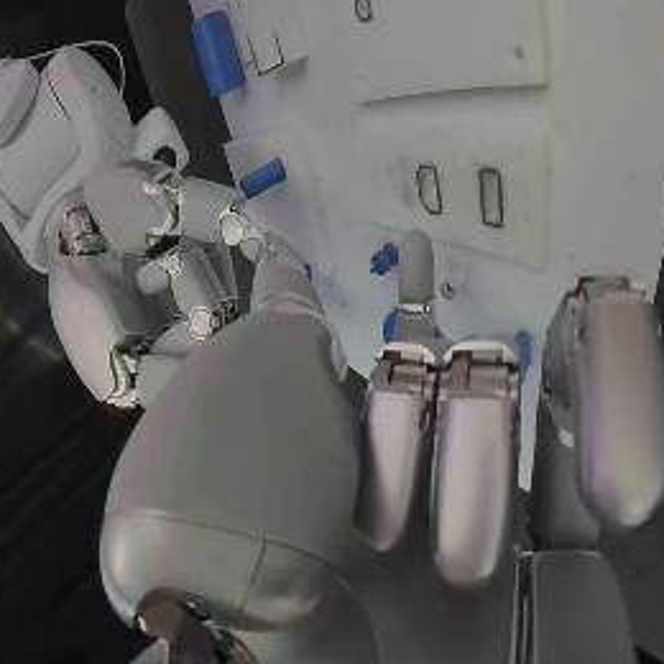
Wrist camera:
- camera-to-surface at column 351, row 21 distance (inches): 5.8
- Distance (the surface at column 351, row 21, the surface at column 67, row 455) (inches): 57.3
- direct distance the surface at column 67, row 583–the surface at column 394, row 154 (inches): 45.3
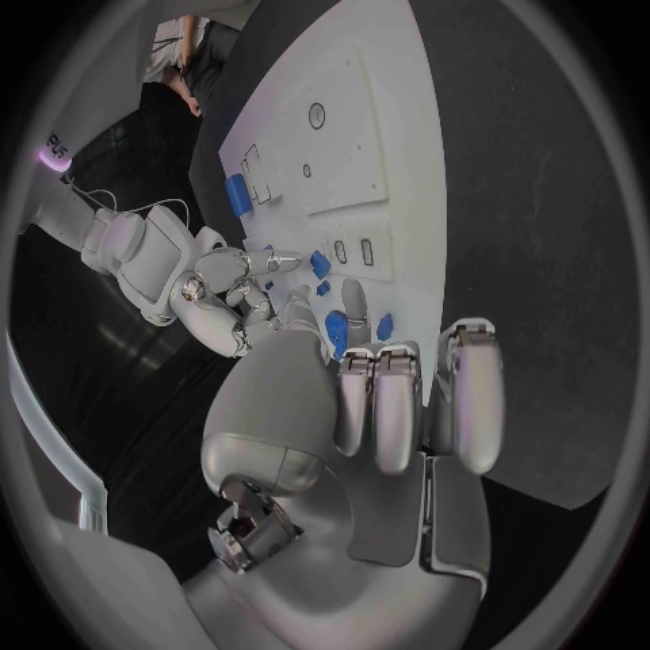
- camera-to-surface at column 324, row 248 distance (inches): 8.3
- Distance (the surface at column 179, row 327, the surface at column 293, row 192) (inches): 50.9
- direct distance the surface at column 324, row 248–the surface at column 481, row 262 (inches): 6.5
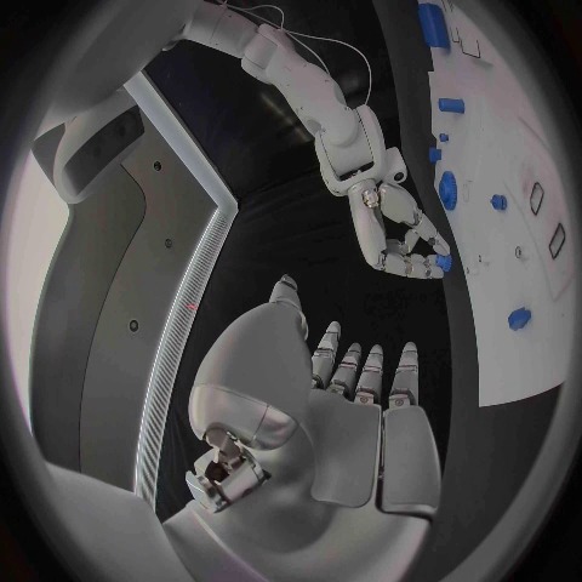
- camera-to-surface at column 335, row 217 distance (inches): 37.9
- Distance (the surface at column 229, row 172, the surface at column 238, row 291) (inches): 43.6
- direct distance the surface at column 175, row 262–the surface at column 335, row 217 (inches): 51.6
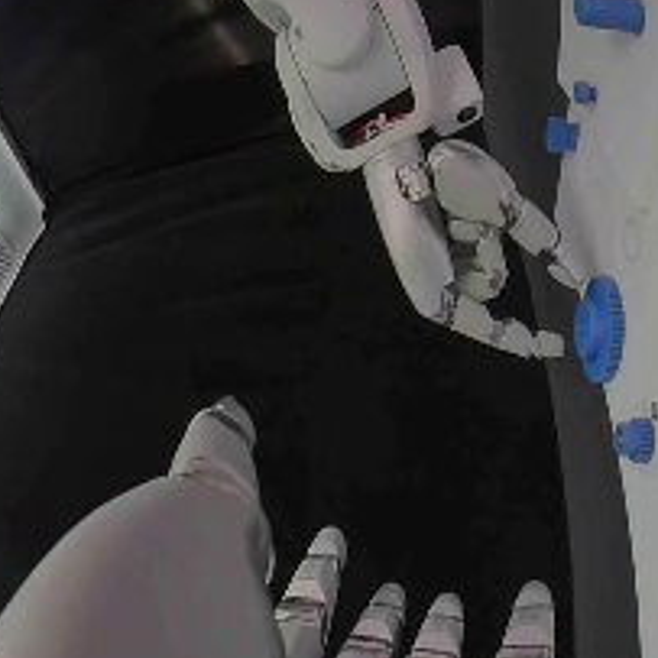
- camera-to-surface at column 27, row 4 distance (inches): 44.2
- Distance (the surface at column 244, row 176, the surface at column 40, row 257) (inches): 33.4
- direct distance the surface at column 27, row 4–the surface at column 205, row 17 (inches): 24.6
